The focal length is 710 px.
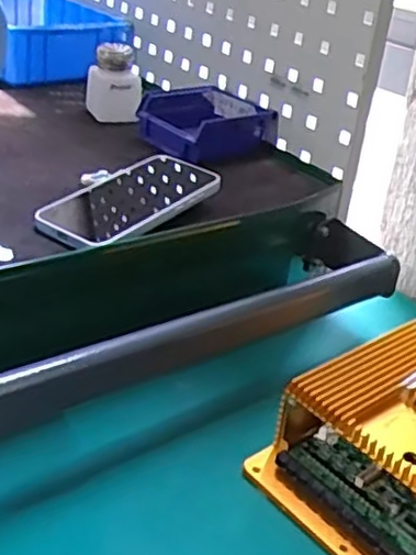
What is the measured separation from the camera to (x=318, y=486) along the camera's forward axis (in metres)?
0.48

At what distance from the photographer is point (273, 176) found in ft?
2.35

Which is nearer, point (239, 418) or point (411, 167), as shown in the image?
point (239, 418)

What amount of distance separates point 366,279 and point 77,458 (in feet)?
0.93

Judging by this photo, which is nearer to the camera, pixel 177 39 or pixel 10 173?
pixel 10 173

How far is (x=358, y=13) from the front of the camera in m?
0.61

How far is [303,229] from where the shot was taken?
2.211 ft

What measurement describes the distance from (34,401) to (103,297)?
141 mm

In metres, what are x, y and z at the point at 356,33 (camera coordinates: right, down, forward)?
(0.133, -0.219, 0.622)

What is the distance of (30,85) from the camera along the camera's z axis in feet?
2.83

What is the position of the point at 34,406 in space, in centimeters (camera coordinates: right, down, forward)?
(-11.2, 8.2, 47.6)

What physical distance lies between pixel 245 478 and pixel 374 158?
37.4cm

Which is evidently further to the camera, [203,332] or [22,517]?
[203,332]

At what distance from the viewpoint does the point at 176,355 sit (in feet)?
1.79

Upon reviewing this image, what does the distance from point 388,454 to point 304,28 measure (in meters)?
0.42

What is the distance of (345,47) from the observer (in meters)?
0.64

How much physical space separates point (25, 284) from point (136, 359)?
0.345ft

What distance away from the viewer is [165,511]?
495 millimetres

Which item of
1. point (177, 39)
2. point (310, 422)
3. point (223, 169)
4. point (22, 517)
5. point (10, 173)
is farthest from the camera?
point (177, 39)

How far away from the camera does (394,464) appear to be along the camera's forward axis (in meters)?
0.45

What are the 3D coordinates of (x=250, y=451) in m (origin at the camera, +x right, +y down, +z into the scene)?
(0.032, 0.126, 0.530)

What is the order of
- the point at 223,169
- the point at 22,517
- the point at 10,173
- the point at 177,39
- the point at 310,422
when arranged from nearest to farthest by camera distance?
1. the point at 22,517
2. the point at 310,422
3. the point at 10,173
4. the point at 223,169
5. the point at 177,39

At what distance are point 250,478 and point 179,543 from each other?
65mm
